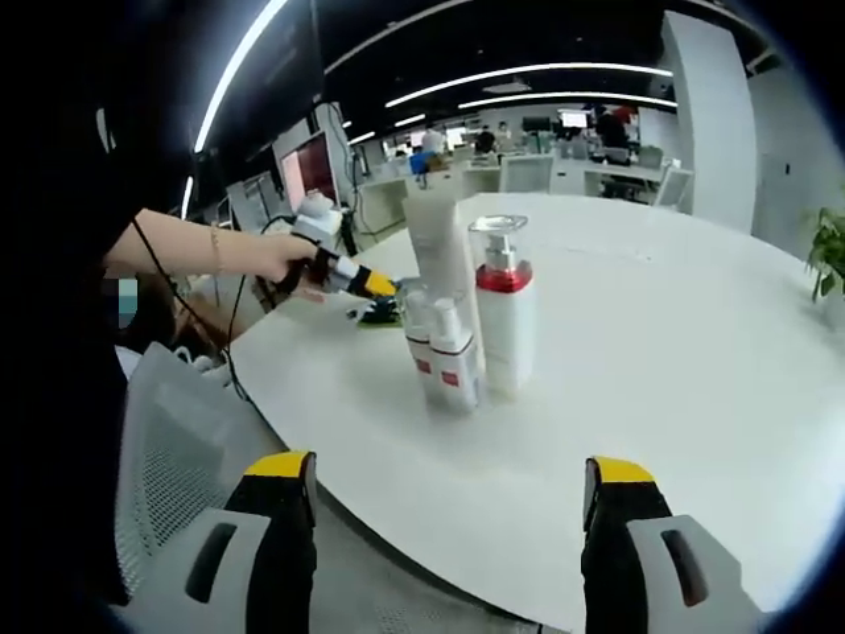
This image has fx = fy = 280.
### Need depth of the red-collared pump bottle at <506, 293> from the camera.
19.4 centimetres

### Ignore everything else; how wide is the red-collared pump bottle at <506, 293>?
4.5 centimetres

